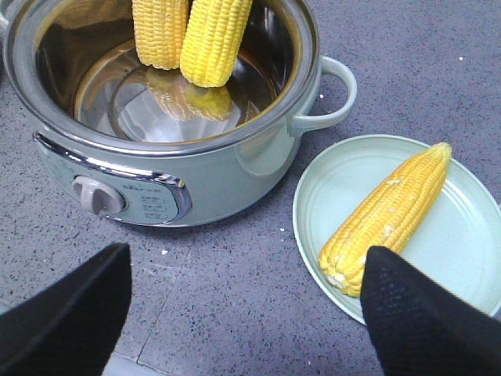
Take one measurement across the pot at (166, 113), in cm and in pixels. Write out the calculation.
Real span ≈ 22.0 cm
Opposite edges: (30, 113), (347, 113)
Span in the image = 347 − 30 = 317 px
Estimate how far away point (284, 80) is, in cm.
34.9
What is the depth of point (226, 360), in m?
0.312
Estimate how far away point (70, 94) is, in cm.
35.8
